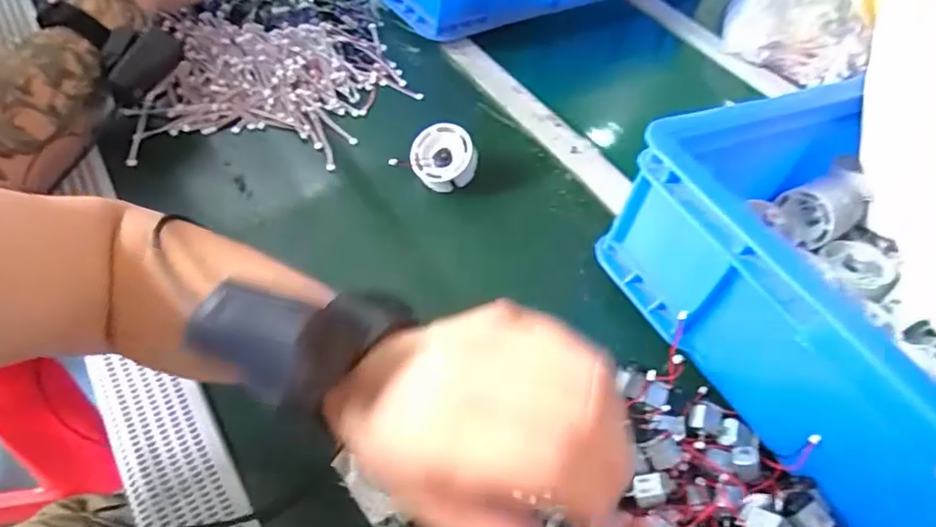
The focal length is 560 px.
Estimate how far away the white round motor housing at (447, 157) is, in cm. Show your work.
Edges: (443, 122), (443, 193)
Actual span ~ 6.3 cm
Apparent span = 193 - 122 = 71 px
Depth = focal length * actual span / apparent span = 560 * 6.3 / 71 = 49.7 cm
